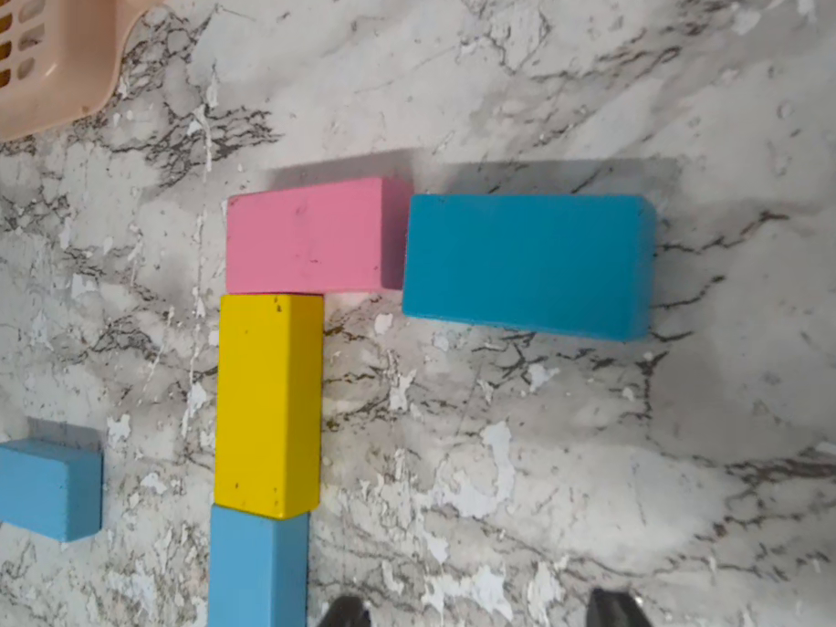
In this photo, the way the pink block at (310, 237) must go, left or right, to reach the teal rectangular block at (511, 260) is right.
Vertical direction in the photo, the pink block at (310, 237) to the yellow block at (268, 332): down.
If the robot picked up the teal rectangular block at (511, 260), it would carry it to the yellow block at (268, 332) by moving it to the left in the frame.
